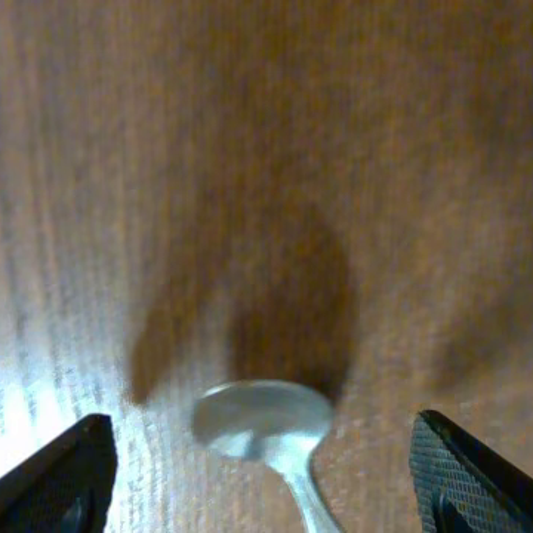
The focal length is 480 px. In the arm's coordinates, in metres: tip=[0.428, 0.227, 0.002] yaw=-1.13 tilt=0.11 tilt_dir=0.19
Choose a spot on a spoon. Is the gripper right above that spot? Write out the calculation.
Spoon: pixel (262, 416)
Spot straight below the gripper: (261, 407)
Gap right in the image ~ 0.000 m
Gap up in the image ~ -0.002 m
Image right, in the arm's axes = (cos(yaw), sin(yaw)) = (cos(-1.13), sin(-1.13)) = (0.427, -0.904)
Image up, in the arm's axes = (-sin(yaw), cos(yaw)) = (0.904, 0.427)
Move = gap right * image right + gap up * image up = 0.000 * (0.427, -0.904) + (-0.002) * (0.904, 0.427) = (-0.002, -0.001) m
New position = tip + move = (0.428, 0.227) + (-0.002, -0.001) = (0.426, 0.226) m
Length of the move = sqrt((-0.002)**2 + (-0.001)**2) = 0.002 m
Lined up (within 0.02 m)? 0.002 < 0.02, so yes
